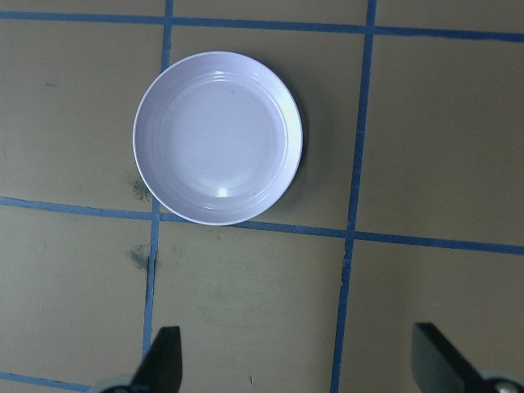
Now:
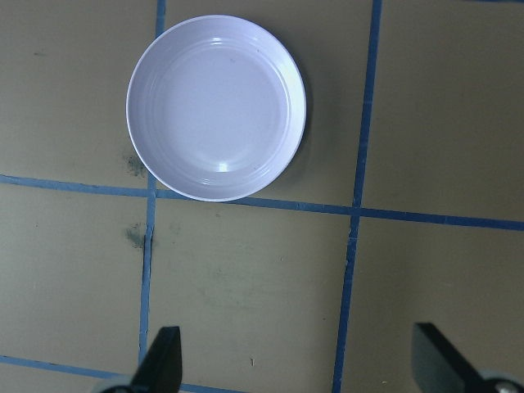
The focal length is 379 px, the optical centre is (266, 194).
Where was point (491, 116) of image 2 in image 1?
[476, 146]
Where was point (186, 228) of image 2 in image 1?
[188, 250]
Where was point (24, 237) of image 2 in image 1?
[32, 257]
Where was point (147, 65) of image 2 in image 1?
[153, 97]
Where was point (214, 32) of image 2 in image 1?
[216, 66]
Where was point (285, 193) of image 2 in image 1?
[282, 217]
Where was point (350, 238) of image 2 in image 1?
[345, 260]
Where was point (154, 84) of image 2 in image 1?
[159, 114]
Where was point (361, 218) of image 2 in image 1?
[355, 240]
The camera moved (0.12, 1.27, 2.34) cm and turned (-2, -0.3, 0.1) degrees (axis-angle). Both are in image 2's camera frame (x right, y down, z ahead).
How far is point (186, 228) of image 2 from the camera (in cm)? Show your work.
Match in image 1: (188, 250)
Lens distortion: small
With the camera's turn undone = (188, 250) rotated by (2, 0.3, -0.1) degrees = (191, 237)
Parallax in y = 237 - 228 = 9 px, too small to triangulate
Depth: about 44.9 cm
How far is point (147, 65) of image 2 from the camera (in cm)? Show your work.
Match in image 1: (153, 97)
Lens distortion: small
With the camera's turn undone = (153, 97) rotated by (2, 0.3, -0.1) degrees = (154, 83)
Parallax in y = 83 - 65 = 18 px
Pixels from centre = 83 - 194 = -111 px
Depth = (focal length * move down - pixels from centre * move ahead) / parallax = (379 * 1.27 - (-111) * 2.34) / 18 = (481.33 - (-259.74)) / 18 = 741.07 / 18 = 41.2 cm
